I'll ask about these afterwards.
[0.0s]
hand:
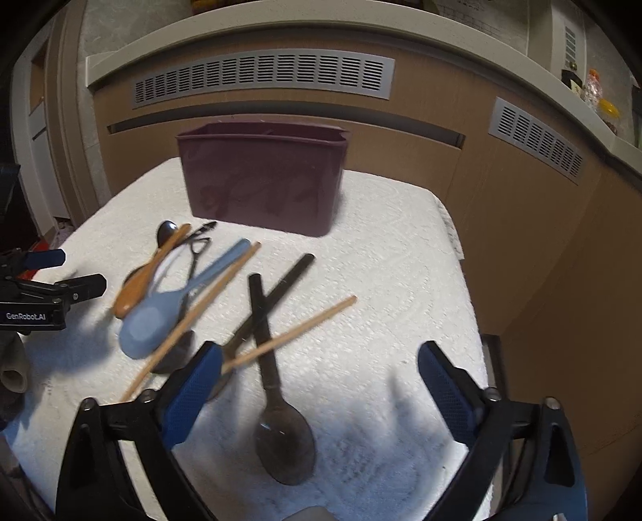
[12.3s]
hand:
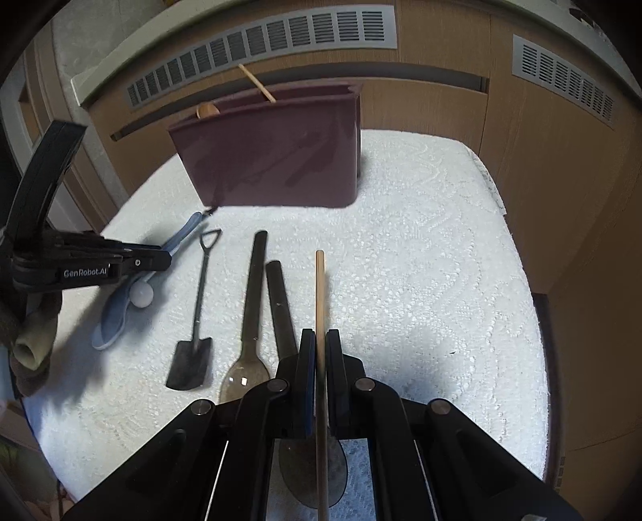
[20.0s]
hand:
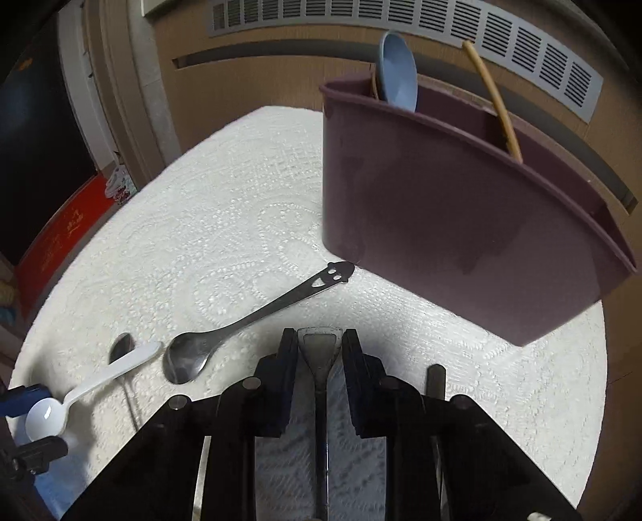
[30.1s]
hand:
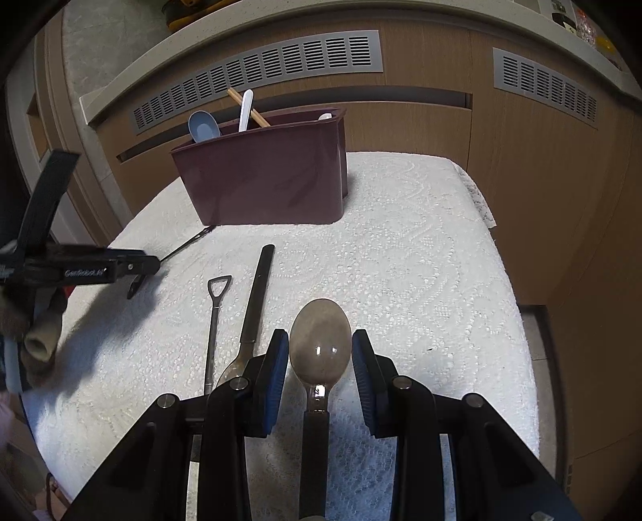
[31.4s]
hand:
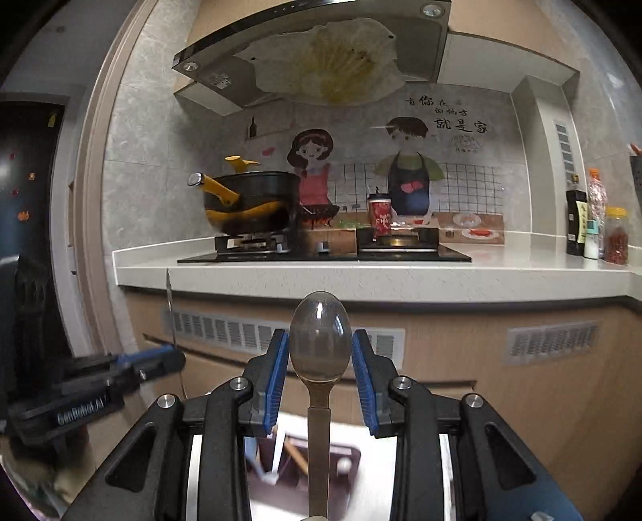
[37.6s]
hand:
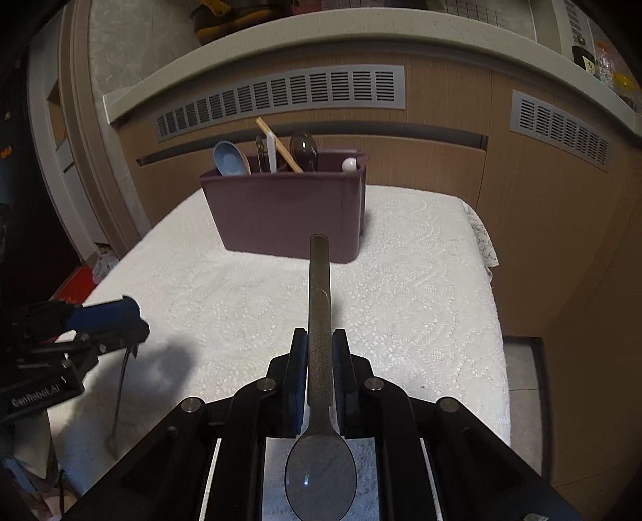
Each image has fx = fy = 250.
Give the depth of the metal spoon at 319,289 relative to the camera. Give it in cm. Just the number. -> 14.4
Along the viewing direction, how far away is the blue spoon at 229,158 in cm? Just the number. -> 27.6
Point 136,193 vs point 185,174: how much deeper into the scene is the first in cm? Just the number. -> 8.8
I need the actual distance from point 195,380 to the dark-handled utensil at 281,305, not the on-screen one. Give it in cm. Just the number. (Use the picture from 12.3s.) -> 7.7
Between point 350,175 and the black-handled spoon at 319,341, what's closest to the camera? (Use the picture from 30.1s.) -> black-handled spoon at 319,341
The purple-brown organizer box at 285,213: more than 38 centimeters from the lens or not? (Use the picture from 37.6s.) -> No
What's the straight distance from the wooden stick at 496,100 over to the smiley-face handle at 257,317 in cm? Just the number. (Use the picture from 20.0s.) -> 19.1
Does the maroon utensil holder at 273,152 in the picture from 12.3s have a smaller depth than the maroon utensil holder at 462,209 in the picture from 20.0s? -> No
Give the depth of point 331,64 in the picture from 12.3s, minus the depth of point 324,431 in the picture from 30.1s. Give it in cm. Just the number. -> 19.8
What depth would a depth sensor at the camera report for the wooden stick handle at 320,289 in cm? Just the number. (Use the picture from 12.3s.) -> 15.1
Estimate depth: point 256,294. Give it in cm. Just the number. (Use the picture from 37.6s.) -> 25.0
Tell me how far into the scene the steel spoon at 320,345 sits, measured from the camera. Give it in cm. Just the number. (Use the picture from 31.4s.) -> 11.3
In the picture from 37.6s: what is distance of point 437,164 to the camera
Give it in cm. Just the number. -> 37.3
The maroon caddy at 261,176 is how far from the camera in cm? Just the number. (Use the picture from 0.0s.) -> 22.4
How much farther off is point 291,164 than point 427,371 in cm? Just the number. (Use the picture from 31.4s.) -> 58.3
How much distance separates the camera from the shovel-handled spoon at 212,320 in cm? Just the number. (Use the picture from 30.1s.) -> 17.7
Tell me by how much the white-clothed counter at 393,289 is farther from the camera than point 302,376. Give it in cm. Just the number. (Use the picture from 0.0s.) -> 6.5
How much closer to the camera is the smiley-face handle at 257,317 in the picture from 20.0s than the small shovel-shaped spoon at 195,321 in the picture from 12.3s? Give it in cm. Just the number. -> 2.6
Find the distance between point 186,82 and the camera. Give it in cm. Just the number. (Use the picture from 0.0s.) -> 34.1
